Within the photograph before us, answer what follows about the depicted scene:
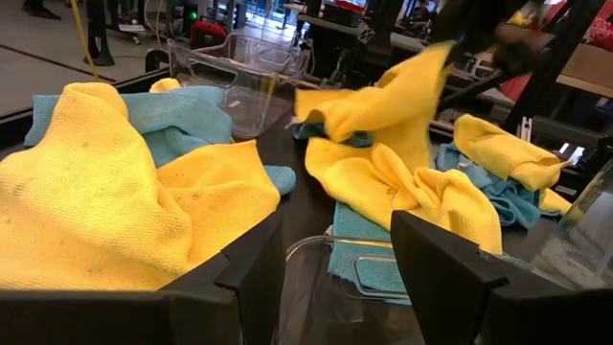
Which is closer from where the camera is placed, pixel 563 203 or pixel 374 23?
pixel 563 203

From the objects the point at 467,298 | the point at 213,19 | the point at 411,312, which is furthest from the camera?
the point at 213,19

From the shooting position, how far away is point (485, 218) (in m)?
0.291

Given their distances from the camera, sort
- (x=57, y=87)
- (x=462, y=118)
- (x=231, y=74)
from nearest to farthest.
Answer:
(x=231, y=74)
(x=462, y=118)
(x=57, y=87)

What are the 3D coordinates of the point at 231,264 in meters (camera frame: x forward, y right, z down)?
(0.067, -0.017, 0.019)

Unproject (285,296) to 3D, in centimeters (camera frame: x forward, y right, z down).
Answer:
(25.6, -1.9, 10.0)

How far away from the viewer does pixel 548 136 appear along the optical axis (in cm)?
61.3

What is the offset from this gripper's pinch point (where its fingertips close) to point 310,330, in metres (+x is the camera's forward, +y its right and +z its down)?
(0.127, -0.008, 0.099)

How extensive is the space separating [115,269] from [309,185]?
24.4 cm

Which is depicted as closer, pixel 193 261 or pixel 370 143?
pixel 193 261

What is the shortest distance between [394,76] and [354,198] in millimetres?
182

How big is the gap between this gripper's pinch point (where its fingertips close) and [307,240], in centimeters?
21.5

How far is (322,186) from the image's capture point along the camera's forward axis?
0.419m

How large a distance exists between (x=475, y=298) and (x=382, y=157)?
36.7cm

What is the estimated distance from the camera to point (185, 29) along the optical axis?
492.3 centimetres

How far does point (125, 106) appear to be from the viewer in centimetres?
32.9

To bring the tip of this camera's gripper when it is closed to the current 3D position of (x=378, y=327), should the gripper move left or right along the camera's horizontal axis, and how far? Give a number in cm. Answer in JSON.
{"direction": "right", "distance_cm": 4.8}

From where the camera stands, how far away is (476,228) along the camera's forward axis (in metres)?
0.284

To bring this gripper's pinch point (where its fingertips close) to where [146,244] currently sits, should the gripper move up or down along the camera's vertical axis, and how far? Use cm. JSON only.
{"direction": "down", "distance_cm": 3.0}

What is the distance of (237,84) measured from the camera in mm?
442

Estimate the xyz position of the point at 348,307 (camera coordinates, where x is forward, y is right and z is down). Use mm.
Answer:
(262, 34, 111)

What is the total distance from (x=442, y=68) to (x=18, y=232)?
0.450m

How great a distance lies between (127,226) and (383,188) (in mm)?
292

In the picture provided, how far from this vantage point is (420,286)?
0.275 ft

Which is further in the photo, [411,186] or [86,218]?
[411,186]

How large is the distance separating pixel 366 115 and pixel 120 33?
5244 mm

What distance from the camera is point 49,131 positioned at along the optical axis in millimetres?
294
